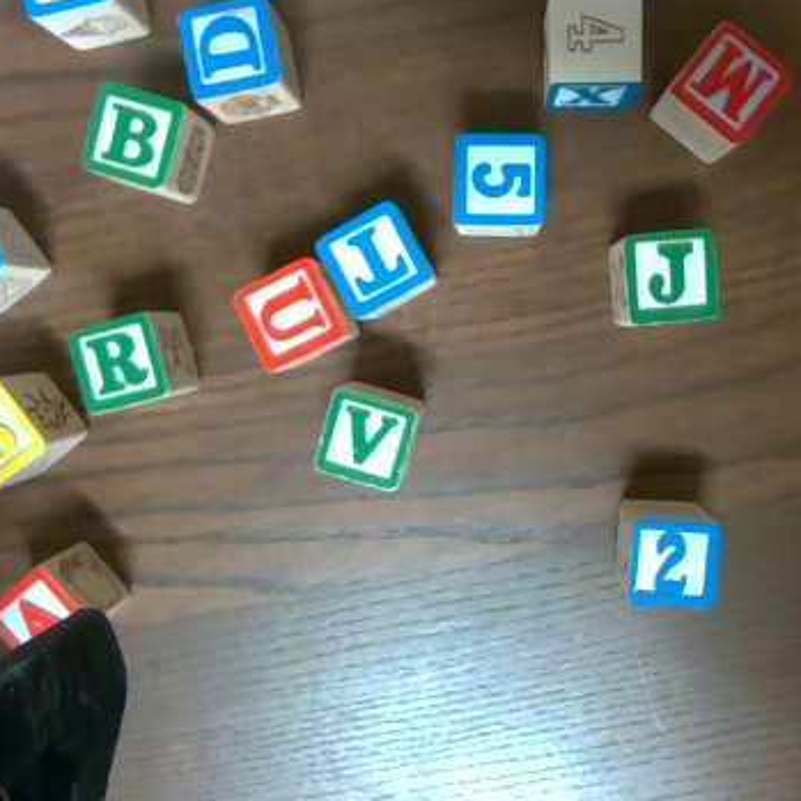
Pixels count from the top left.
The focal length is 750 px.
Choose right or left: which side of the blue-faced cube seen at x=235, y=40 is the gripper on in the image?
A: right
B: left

A

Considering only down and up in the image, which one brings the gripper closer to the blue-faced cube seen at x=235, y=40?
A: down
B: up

B

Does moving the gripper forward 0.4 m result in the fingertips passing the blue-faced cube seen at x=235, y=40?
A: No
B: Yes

B

